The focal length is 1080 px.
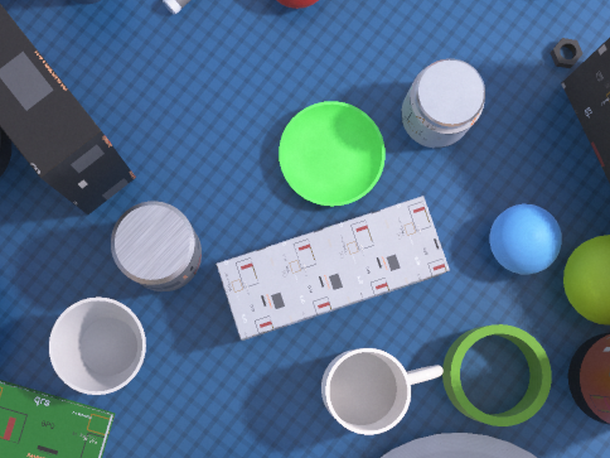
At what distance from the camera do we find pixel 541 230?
0.998 meters

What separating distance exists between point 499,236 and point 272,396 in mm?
264

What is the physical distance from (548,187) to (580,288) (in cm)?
12.0

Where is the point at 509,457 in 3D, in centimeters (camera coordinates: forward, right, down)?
(102.1, 19.2, 21.4)

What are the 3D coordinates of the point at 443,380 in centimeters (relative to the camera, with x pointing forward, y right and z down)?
(104.4, 13.3, 14.6)

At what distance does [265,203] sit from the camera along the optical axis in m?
1.059

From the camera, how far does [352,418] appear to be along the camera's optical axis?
3.390 ft

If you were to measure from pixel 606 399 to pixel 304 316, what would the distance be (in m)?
0.272

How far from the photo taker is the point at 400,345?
104.7 centimetres

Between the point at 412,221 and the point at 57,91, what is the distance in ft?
1.135

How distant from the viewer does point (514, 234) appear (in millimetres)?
1000

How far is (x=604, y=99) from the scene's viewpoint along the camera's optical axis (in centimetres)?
99.5

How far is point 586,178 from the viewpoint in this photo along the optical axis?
42.22 inches

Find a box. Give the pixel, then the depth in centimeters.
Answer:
[24,95], 83.8 centimeters

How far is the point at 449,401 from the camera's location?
1.042 metres
